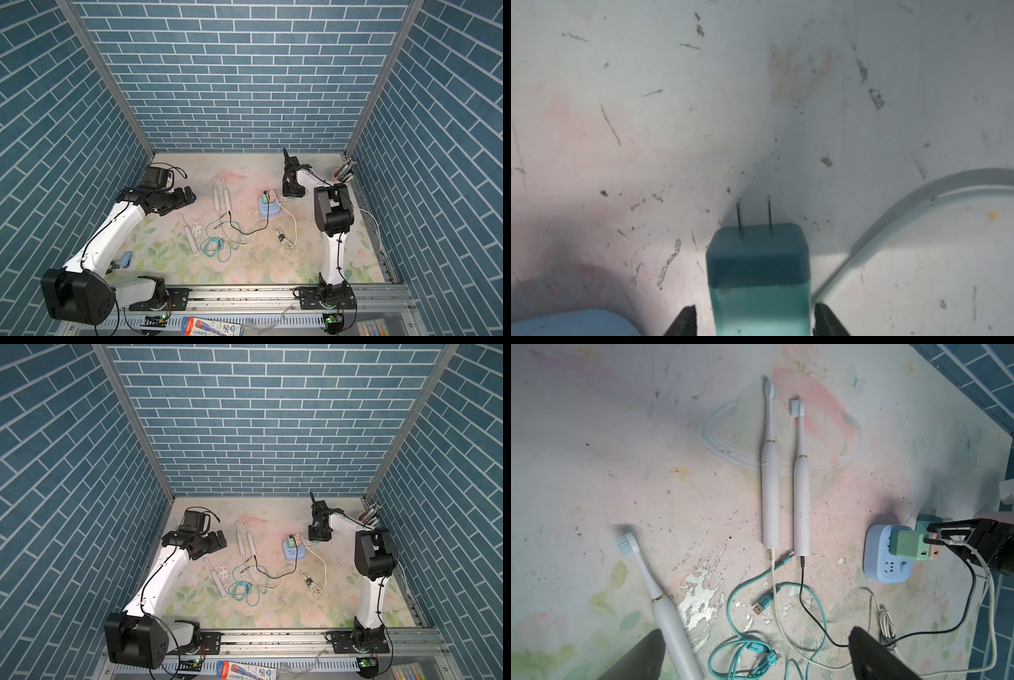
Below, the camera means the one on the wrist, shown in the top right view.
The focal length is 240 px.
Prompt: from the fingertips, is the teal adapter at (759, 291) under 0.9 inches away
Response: yes

